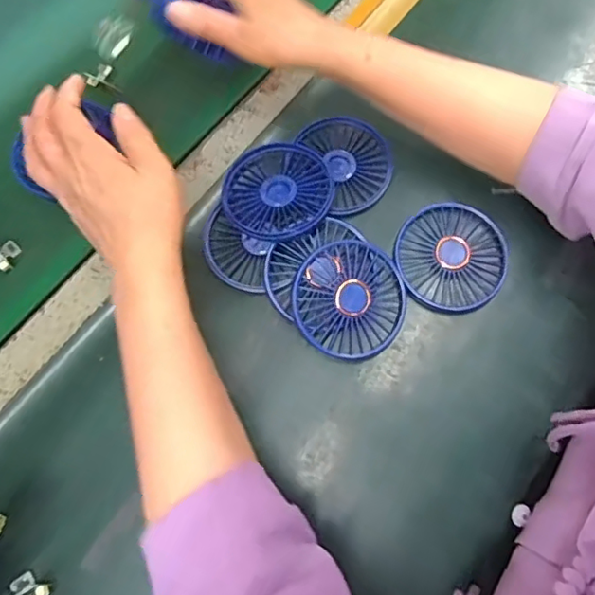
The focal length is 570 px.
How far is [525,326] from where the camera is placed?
0.44 metres

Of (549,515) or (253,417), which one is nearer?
(549,515)

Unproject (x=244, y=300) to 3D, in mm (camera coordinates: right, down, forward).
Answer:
(-39, -1, 450)

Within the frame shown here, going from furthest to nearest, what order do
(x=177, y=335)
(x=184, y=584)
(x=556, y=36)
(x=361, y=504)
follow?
1. (x=556, y=36)
2. (x=361, y=504)
3. (x=177, y=335)
4. (x=184, y=584)

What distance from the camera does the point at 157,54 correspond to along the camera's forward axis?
1.766 ft

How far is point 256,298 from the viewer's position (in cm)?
45.0

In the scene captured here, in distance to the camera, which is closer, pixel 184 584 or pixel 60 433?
pixel 184 584

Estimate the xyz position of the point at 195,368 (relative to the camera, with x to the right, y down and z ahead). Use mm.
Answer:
(-59, 39, 358)

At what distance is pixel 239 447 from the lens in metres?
0.36

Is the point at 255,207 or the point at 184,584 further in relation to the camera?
the point at 255,207

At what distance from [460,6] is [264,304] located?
343 millimetres

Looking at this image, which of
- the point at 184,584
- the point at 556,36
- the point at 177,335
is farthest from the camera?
the point at 556,36

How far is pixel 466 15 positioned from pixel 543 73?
93 mm

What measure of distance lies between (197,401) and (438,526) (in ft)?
0.62

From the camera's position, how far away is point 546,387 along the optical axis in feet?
1.38

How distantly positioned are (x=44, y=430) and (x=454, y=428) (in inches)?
11.77

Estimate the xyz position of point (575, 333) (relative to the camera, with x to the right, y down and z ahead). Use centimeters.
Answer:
(21.4, 2.5, 43.1)

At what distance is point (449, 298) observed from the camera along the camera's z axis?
44.6 cm

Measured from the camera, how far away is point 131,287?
1.185 feet

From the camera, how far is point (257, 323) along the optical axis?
447 mm

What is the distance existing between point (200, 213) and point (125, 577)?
26.1 centimetres

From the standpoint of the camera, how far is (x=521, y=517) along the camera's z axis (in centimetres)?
34.6

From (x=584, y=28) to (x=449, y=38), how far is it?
0.405 ft
